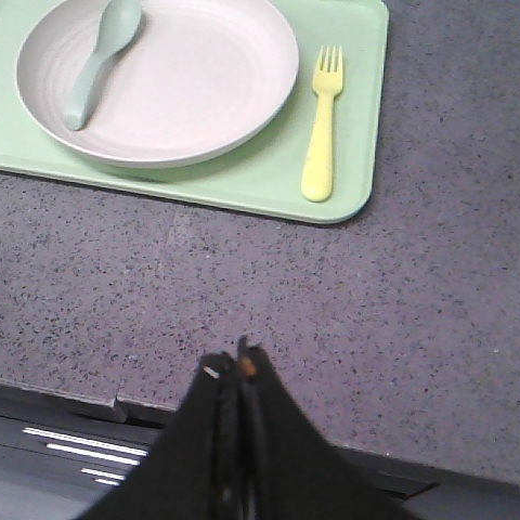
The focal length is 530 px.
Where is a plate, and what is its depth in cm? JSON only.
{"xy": [208, 70], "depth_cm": 45.8}
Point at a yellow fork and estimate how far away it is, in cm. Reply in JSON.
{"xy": [328, 76], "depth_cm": 44.7}
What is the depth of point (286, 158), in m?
0.407
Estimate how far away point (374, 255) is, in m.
0.363
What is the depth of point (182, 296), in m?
0.349
